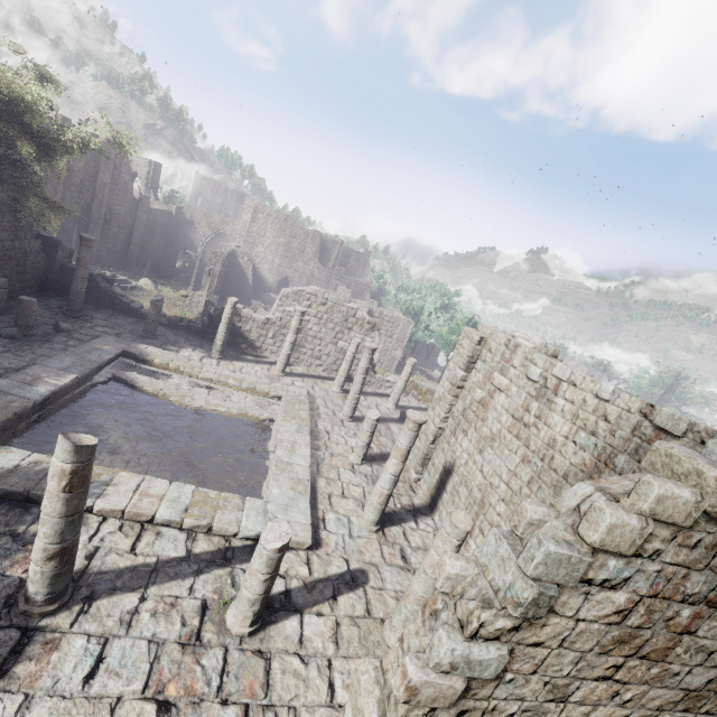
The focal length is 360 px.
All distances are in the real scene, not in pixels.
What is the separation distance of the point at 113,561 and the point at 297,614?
3.93 meters

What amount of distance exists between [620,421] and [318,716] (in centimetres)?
760

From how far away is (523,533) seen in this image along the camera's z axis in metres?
3.71

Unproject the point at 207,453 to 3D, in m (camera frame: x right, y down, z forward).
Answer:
(-5.04, 3.17, 12.00)

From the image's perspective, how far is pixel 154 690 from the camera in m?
5.69

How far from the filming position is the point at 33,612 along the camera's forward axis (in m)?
5.89

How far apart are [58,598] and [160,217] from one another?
47.7 meters

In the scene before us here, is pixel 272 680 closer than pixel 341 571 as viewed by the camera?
Yes

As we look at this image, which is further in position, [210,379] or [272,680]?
[210,379]

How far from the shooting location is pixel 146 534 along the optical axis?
808cm

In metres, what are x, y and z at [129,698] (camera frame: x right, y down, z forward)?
(-3.51, 5.21, 5.49)

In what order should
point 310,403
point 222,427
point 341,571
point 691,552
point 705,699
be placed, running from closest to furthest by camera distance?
1. point 691,552
2. point 705,699
3. point 341,571
4. point 222,427
5. point 310,403

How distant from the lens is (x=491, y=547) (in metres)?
3.79

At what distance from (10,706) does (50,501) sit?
2.68m

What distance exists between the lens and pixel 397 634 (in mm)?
7766

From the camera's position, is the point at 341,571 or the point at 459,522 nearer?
the point at 459,522

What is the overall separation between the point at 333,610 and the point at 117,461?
7171mm

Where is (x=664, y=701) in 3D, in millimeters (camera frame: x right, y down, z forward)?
(3649, 4089, 4270)

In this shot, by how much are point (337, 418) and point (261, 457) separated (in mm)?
5335

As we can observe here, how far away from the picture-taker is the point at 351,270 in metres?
62.3

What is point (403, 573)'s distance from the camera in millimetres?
9984

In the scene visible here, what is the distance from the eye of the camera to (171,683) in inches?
230

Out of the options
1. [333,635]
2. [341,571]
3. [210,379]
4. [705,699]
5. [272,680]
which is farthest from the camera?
[210,379]
